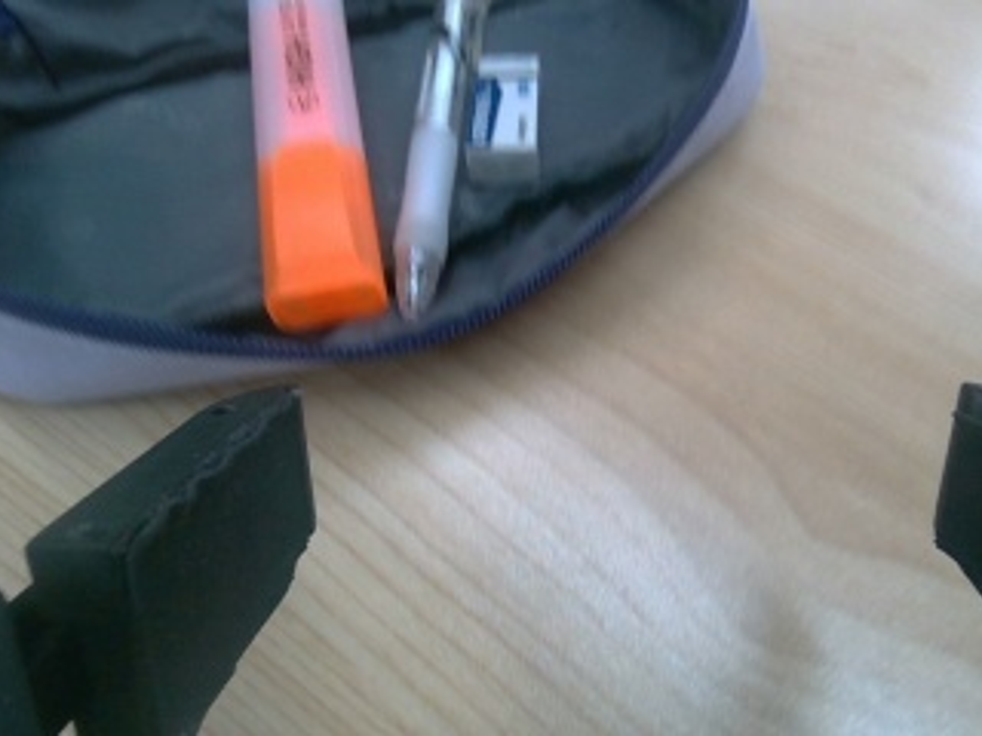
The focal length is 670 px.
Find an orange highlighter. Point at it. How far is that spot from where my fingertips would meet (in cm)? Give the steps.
Where the fingertips would meet: pixel (615, 406), depth ≈ 11.2 cm
Orange highlighter: pixel (311, 170), depth ≈ 14.9 cm
Ahead = object depth − fingertip depth = 14.9 − 11.2 = 3.7 cm
Right of the fingertips ≈ -6.5 cm
Down from the fingertips ≈ -5.1 cm
Distance = √(ahead² + right² + down²) = √(3.7² + (-6.5)² + (-5.1)²) = 9.1 cm
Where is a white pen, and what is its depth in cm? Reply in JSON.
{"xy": [434, 170], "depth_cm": 16.0}
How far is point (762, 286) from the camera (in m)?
0.166
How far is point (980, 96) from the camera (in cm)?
20.6
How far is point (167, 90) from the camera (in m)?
0.189
